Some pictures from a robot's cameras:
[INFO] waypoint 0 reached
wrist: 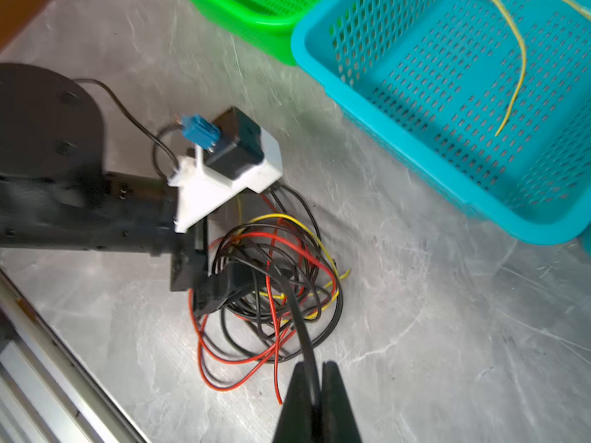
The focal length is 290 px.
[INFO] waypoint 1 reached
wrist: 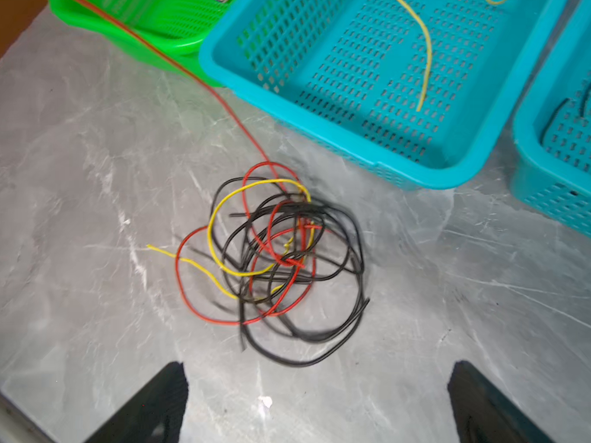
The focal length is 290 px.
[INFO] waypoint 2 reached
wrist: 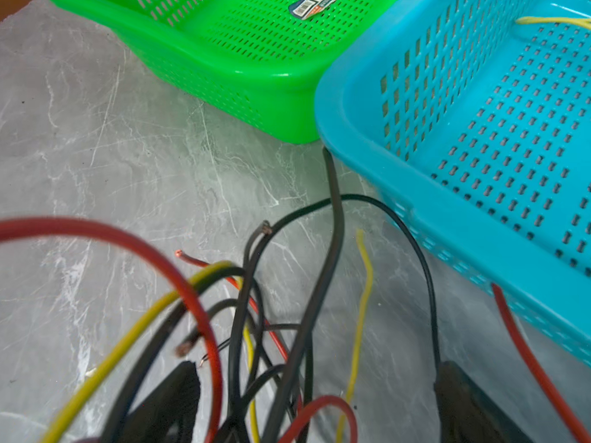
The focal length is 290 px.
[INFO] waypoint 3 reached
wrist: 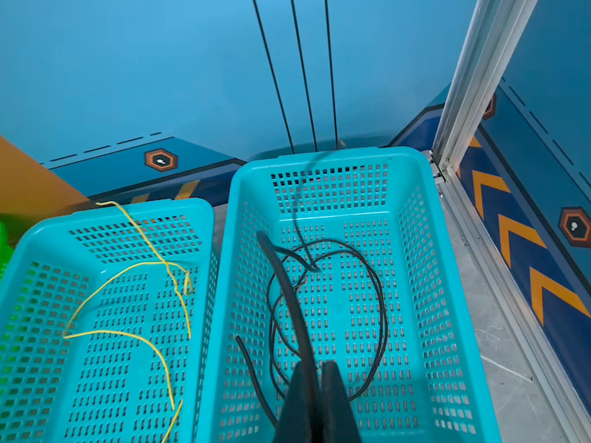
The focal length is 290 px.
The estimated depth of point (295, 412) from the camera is 7.4 cm.
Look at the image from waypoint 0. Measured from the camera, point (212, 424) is 29.6 cm away.
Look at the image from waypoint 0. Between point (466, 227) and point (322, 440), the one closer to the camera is point (322, 440).
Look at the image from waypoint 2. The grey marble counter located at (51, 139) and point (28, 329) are 16.4 cm apart.
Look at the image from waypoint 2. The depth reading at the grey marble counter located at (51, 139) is 29.1 cm.
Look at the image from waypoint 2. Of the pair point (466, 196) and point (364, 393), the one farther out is point (466, 196).
